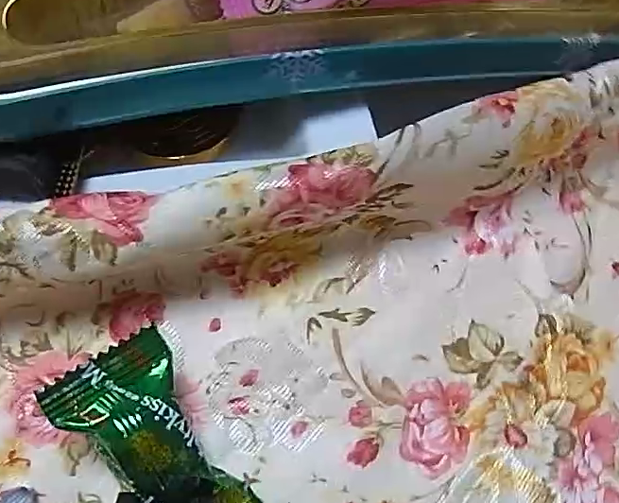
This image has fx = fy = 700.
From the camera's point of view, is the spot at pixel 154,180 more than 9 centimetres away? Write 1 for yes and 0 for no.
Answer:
1
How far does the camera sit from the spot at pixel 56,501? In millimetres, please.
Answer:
About 163 millimetres
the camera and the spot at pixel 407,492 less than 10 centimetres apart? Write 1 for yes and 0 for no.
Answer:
0
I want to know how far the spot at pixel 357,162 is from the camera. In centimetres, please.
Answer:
About 17.0 centimetres
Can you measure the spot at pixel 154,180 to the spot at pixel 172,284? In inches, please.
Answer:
About 1.3 inches
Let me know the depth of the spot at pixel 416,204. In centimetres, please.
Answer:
About 19.2 centimetres
